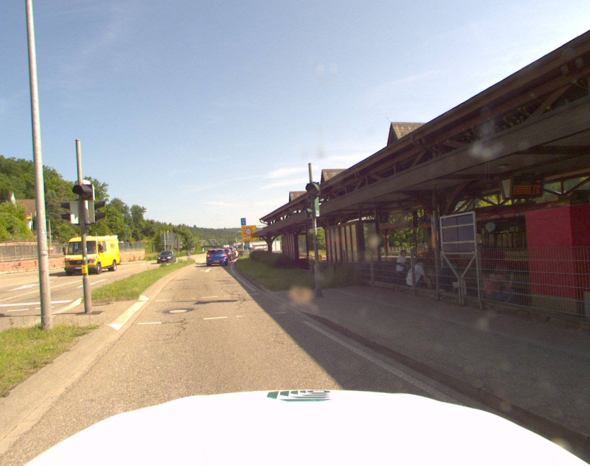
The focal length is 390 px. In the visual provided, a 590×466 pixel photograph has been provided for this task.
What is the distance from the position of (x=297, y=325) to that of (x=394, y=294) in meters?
4.29

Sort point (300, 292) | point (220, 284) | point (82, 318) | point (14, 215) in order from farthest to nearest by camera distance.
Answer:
point (14, 215) → point (220, 284) → point (300, 292) → point (82, 318)

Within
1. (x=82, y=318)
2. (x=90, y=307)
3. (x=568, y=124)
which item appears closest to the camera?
(x=568, y=124)

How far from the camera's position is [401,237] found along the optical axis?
50.8 m

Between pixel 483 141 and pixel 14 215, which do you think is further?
pixel 14 215

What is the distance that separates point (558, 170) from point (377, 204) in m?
6.18

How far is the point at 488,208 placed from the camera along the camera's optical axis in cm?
2120

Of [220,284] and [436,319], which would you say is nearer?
[436,319]

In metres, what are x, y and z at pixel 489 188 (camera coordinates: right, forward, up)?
(5.92, 11.89, 1.33)

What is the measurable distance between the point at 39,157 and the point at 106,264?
24.0 meters

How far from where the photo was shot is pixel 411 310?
8339mm

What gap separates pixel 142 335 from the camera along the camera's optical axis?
692cm

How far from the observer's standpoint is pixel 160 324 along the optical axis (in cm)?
791

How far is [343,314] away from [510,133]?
4.42m

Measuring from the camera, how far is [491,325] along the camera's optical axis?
21.3ft

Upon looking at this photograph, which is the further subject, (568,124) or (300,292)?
(300,292)

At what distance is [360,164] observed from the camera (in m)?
15.6

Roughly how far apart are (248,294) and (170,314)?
3.54m

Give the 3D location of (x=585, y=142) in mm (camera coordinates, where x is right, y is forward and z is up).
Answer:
(4949, 6685, 1523)

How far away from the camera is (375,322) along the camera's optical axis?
6.92 metres

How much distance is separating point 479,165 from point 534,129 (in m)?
1.97

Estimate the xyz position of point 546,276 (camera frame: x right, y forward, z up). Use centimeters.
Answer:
(446, 688, -78)

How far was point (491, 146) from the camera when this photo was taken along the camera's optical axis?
23.4 feet
